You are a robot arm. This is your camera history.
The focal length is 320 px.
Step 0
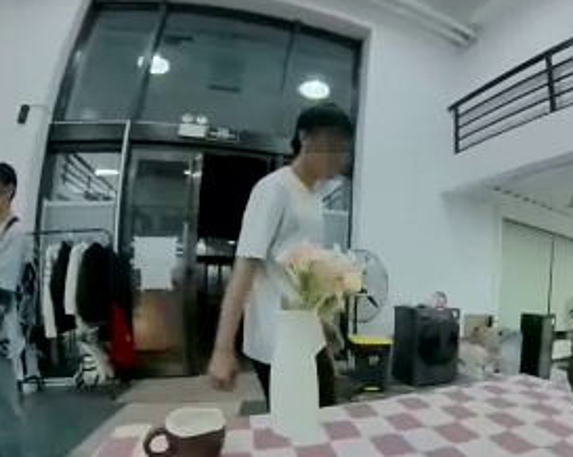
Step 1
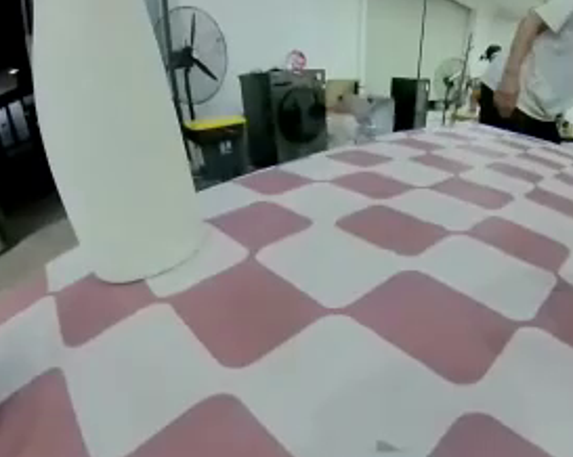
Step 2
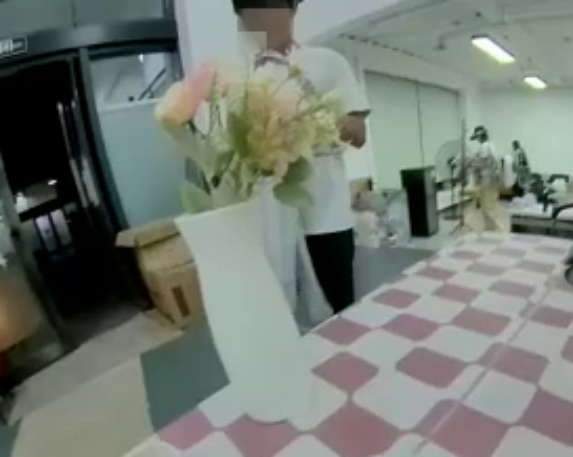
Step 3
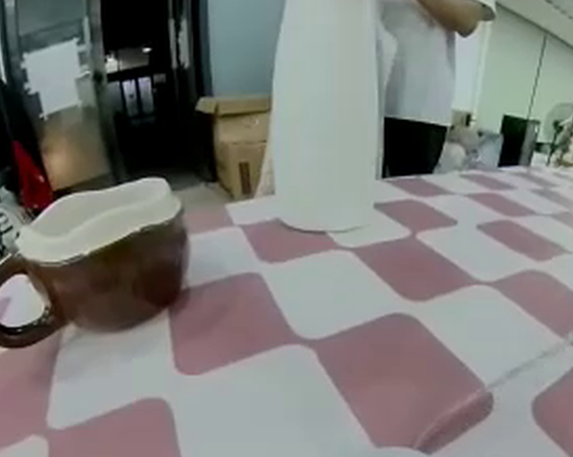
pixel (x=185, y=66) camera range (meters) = 2.91
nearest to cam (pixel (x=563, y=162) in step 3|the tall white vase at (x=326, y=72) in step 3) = tall white vase at (x=326, y=72) in step 3
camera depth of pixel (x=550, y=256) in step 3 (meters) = 0.22
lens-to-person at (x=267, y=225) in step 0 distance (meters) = 1.02
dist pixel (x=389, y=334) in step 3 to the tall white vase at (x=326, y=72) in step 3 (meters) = 0.20
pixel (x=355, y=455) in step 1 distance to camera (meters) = 0.10
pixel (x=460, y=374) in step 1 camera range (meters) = 0.12
